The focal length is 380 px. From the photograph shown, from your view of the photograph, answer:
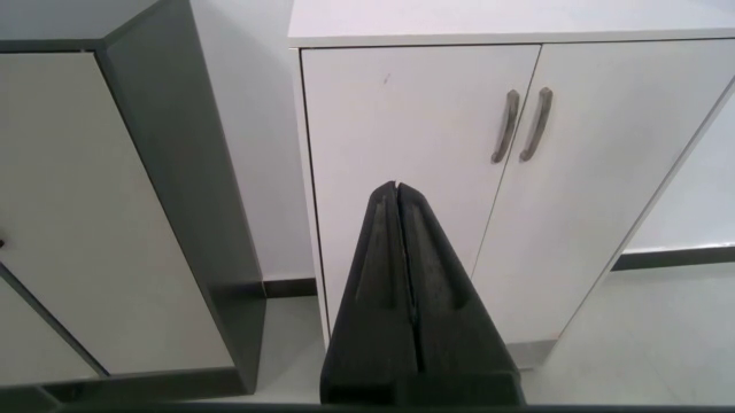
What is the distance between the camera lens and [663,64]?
15.29 inches

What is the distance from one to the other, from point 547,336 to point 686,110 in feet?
1.662

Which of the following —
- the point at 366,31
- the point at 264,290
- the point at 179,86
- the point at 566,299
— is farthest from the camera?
the point at 264,290

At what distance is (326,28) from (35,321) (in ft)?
2.023

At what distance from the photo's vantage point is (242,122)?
654 millimetres

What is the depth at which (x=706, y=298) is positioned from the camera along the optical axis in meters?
0.994

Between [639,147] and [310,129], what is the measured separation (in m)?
0.400

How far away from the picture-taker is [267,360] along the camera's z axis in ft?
2.838

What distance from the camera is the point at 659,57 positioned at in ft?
1.258

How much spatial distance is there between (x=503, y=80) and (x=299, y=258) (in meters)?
0.655

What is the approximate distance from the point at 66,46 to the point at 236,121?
0.322 m

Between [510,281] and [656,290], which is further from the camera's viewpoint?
[656,290]

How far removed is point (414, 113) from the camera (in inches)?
15.44

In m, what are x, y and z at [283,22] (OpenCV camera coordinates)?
(-0.122, -0.280, 0.553)

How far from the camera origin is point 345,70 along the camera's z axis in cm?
35.5

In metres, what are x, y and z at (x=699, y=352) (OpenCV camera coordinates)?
(0.808, 0.342, 0.901)

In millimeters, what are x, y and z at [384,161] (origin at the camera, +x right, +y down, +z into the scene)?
(21, -57, 427)

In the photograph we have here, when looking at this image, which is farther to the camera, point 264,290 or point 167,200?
point 264,290

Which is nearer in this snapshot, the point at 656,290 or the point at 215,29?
the point at 215,29

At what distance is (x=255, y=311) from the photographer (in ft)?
2.800

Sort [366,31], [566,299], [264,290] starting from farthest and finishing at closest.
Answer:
[264,290], [566,299], [366,31]

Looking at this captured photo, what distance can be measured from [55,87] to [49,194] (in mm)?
142

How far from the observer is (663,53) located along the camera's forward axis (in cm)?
38.1
